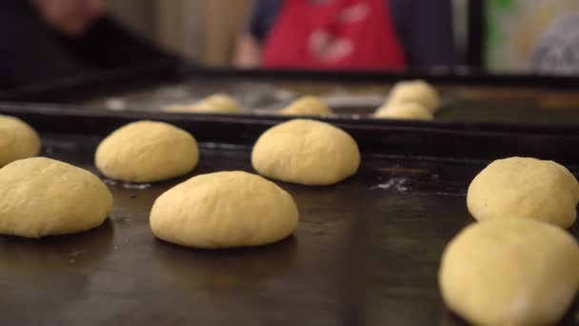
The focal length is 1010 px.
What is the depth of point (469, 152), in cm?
61.1
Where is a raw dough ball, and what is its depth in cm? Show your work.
Pixel: (225, 212)
Edge pixels: (150, 213), (295, 210)
Span in the image = √((295 − 150)² + (213 − 210)²) = 145 px
True span ≈ 7.5 cm
Depth = focal length × true span / span in the image = 1010 × 7.5 / 145 = 52.2 cm
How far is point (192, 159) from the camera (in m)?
0.613
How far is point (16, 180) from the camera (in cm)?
53.9
